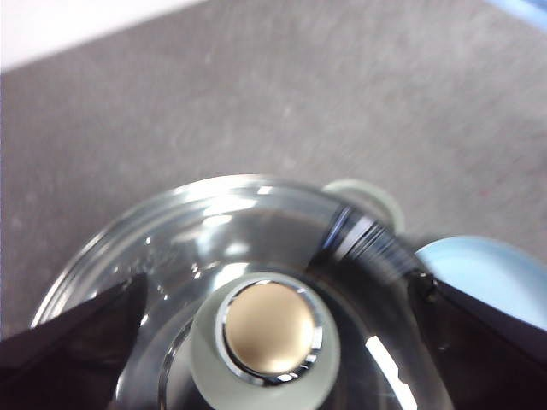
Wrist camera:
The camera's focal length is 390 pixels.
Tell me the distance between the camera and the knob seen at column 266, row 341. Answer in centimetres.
16.7cm.
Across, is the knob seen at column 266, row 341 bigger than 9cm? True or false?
False.
